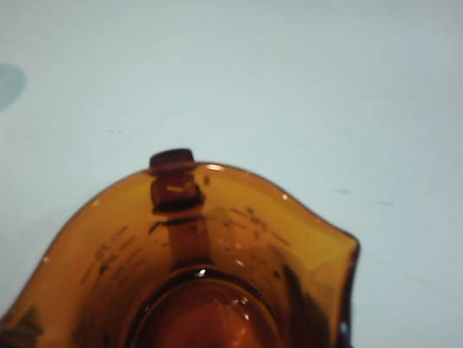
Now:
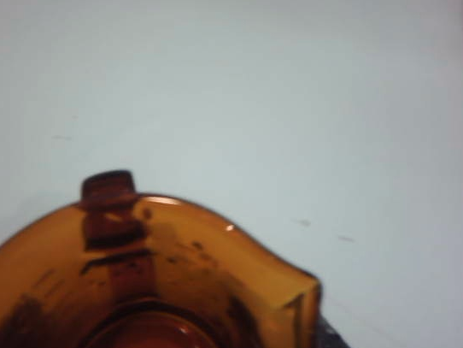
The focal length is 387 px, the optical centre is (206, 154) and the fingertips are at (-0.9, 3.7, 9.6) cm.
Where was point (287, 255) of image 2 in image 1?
[328, 219]
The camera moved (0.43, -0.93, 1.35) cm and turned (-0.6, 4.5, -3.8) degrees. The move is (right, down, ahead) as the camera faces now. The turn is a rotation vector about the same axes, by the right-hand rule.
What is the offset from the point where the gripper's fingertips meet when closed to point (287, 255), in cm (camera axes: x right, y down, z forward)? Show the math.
Match in image 1: (328, 219)
Lens distortion: small
Corrected for the turn = (328, 219) rotated by (0.6, -4.5, 3.8) degrees = (291, 220)
Parallax in y = 220 − 255 = -35 px
Pixels from centre = 220 − 154 = 66 px
Depth = (focal length × move down − pixels from centre × move ahead) / parallax = (387 × (-0.93) − 66 × 1.35) / (-35) = (-359.91 − 89.1) / (-35) = -449.01 / (-35) = 12.8 cm
Right of the camera = (x − centre x) × depth / focal length = (287 − 206) × 12.8 / 387 = 2.7 cm
Down from the camera = (y − centre y) × depth / focal length = (255 − 154) × 12.8 / 387 = 3.3 cm
Offset = (right, down, depth) − fingertips = (2.7, 3.3, 12.8) − (-0.9, 3.7, 9.6) = (3.6, -0.4, 3.2) cm
Between the fingers? no
